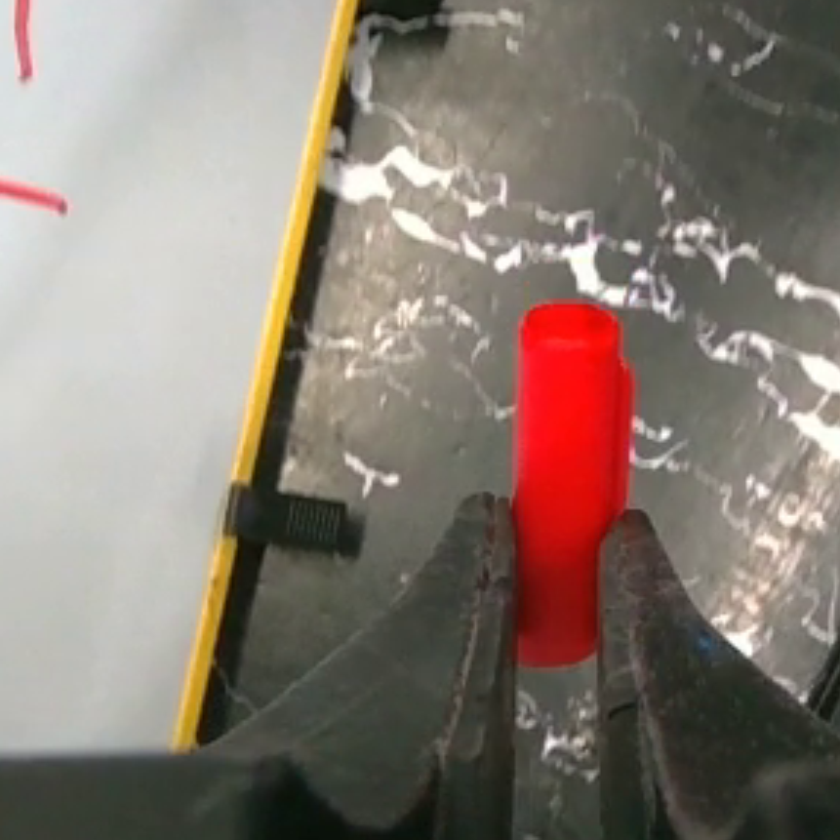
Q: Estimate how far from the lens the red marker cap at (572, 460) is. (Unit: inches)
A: Its depth is about 5.3 in.
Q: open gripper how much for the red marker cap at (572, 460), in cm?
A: I'd put it at 1.2 cm.
